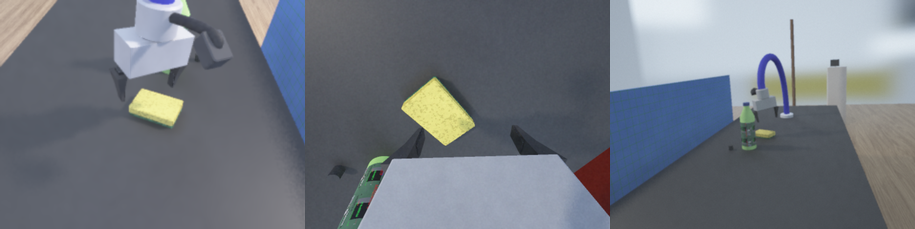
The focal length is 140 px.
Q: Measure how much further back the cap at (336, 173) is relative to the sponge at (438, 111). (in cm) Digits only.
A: 4.5
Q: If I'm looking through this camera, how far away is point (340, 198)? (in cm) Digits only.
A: 31.4
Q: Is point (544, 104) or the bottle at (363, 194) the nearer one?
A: bottle at (363, 194)
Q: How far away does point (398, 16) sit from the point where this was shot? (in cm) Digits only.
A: 16.5
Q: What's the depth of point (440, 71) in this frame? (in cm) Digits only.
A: 20.3
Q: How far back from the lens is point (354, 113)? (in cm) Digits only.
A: 21.7
